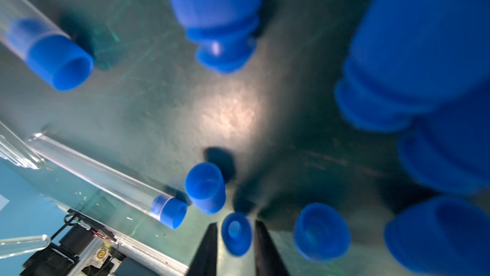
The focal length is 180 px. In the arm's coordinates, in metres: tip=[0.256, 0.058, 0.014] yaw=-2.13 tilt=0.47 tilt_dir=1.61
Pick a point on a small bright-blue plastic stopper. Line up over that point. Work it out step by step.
Small bright-blue plastic stopper: at (236, 229)
Going straight down, the gripper lands at: (240, 217)
Error right in the picture ≈ 0.002 m
Error up in the picture ≈ 0.012 m (measured in the arm's xy plane; from this camera angle, the point appears below the landing spot)
Picture right, in the arm's axes = (cos(yaw), sin(yaw)) = (cos(-2.13), sin(-2.13)) = (-0.531, -0.848)
Picture up, in the arm's axes = (-sin(yaw), cos(yaw)) = (0.848, -0.531)
Move = error right × picture right + error up × picture up = 0.002 × (-0.531, -0.848) + 0.012 × (0.848, -0.531) = (0.009, -0.008) m
Target = tip + move = (0.256, 0.058) + (0.009, -0.008) = (0.265, 0.050) m
Length of the move = √(0.009² + (-0.008)²) = 0.012 m
Lined up to begin with (within 0.02 m)? 0.012 < 0.02, so yes
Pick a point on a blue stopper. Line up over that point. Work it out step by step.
Blue stopper: at (204, 180)
Going straight down, the gripper lands at: (240, 217)
Error right in the picture ≈ -0.012 m
Error up in the picture ≈ 0.041 m
Picture right, in the arm's axes = (cos(yaw), sin(yaw)) = (cos(-2.13), sin(-2.13)) = (-0.531, -0.848)
Picture up, in the arm's axes = (-sin(yaw), cos(yaw)) = (0.848, -0.531)
Move = error right × picture right + error up × picture up = -0.012 × (-0.531, -0.848) + 0.041 × (0.848, -0.531) = (0.041, -0.012) m
Target = tip + move = (0.256, 0.058) + (0.041, -0.012) = (0.297, 0.046) m
Length of the move = √(0.041² + (-0.012)²) = 0.043 m
Lined up to begin with (within 0.02 m)? 0.043 ≥ 0.02, so no
